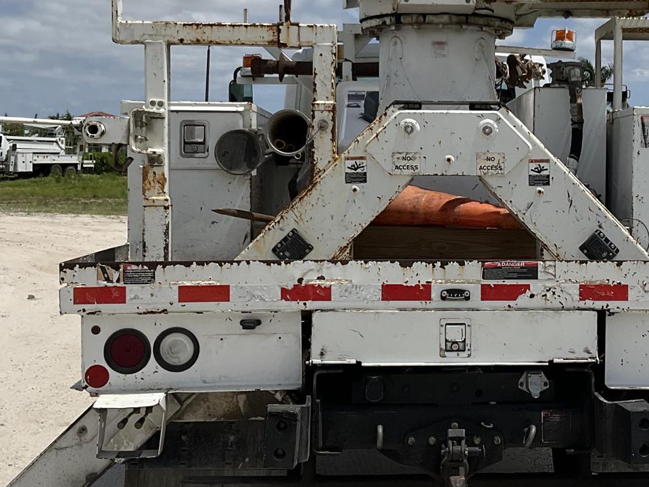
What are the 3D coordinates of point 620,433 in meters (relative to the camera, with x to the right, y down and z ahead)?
(1.04, 0.67, 3.87)

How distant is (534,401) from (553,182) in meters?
0.82

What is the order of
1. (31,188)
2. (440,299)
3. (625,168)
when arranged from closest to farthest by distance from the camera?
(440,299), (625,168), (31,188)

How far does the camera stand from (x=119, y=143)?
174 inches

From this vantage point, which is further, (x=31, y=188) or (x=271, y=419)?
(x=31, y=188)

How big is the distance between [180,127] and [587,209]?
71.5 inches

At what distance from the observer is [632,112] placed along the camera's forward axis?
465 centimetres

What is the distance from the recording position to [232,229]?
4.98 m

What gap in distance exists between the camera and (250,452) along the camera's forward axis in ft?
14.4

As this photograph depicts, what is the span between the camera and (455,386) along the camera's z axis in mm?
4139

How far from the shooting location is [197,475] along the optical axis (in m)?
4.59

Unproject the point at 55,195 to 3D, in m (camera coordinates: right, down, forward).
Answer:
(-8.85, -1.64, 38.46)

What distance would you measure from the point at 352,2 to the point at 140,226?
2078 millimetres

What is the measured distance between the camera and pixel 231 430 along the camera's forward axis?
4338 millimetres

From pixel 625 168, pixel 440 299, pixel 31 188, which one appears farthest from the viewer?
pixel 31 188

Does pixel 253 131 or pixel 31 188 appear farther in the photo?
pixel 31 188

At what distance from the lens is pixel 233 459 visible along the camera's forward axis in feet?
14.4

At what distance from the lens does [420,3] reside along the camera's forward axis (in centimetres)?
472

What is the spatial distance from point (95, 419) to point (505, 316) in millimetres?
1558

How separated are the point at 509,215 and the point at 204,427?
1.45 metres

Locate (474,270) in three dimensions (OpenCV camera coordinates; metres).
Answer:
(0.53, 0.10, 3.94)

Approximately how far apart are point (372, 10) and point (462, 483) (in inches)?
96.0

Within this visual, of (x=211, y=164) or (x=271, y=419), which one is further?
(x=211, y=164)
